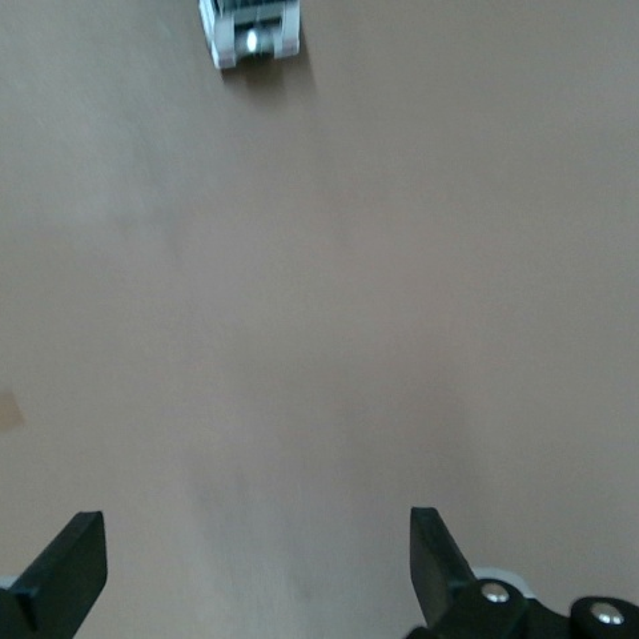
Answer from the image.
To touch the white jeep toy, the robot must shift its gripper 1.8 centimetres to the left, 21.8 centimetres up and 14.3 centimetres forward.
